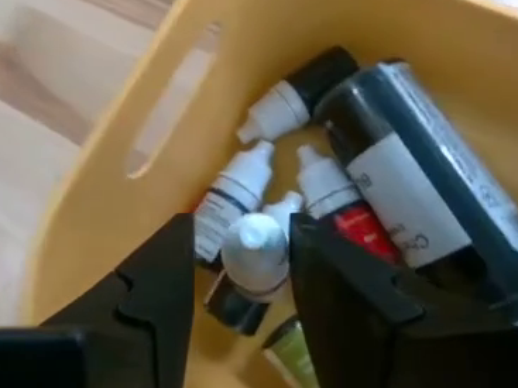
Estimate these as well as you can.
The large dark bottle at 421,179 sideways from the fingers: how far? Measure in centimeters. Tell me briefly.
5.2 cm right, roughly.
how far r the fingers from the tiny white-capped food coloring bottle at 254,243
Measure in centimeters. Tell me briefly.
0.7 cm from the fingertips.
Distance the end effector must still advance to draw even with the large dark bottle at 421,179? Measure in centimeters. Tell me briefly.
2.4 cm along the approach axis.
